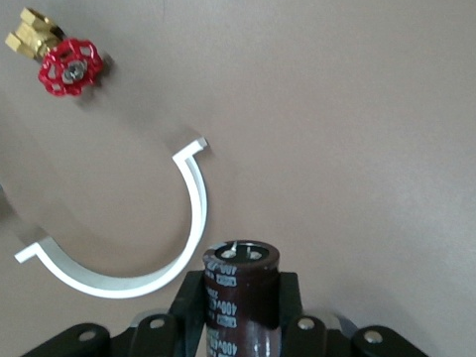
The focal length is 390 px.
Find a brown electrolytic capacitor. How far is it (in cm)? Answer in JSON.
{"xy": [240, 267], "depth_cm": 13.6}
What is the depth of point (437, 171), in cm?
33.2
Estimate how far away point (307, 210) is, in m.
0.344
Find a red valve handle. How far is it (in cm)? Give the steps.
Pixel: (70, 67)
Opposite edges: (45, 87), (96, 48)
Apparent size = √((96 - 45)² + (87 - 48)²) = 64 px
Real size ≈ 4.9 cm
Depth = focal length · real size / apparent size = 390 · 4.9 / 64 = 29.9 cm
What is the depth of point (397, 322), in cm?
35.8
